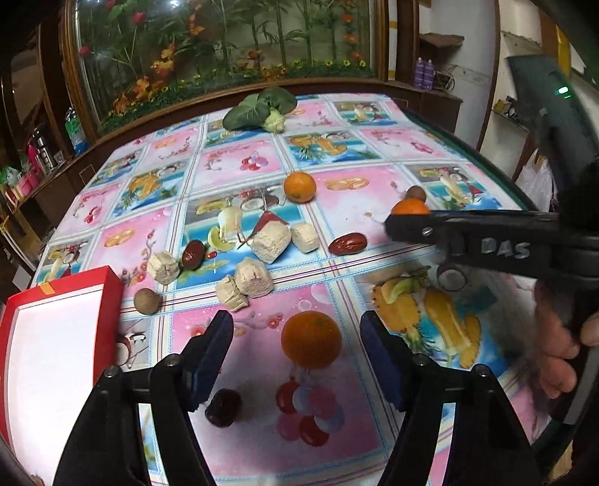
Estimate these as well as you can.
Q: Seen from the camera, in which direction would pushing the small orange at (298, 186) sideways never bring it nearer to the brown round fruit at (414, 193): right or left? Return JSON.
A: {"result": "left"}
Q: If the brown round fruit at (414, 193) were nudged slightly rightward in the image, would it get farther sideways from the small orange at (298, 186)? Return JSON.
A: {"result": "yes"}
